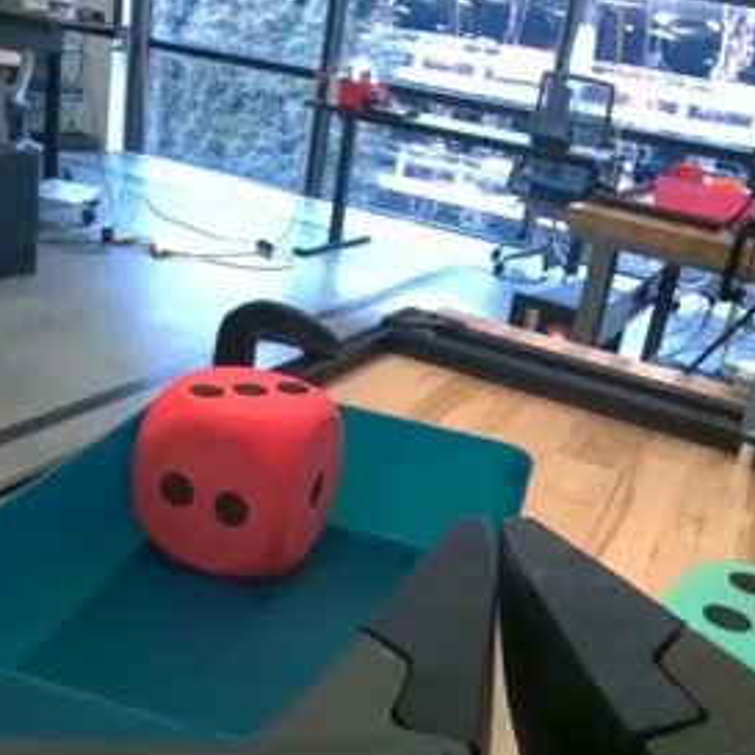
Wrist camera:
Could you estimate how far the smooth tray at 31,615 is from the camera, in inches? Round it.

14 in

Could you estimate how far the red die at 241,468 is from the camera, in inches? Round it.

16 in

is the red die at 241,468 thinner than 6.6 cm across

No

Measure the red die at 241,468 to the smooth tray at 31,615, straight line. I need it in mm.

103 mm

